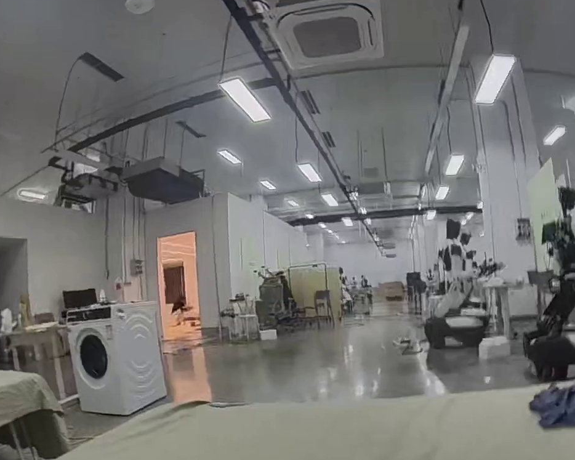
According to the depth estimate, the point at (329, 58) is 3.7 metres from the camera.
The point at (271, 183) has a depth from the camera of 8.1 metres.
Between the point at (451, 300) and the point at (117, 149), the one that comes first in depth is the point at (451, 300).
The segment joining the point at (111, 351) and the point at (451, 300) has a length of 3.6 metres.
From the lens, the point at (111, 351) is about 2.4 metres away.
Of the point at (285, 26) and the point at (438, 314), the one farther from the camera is the point at (438, 314).
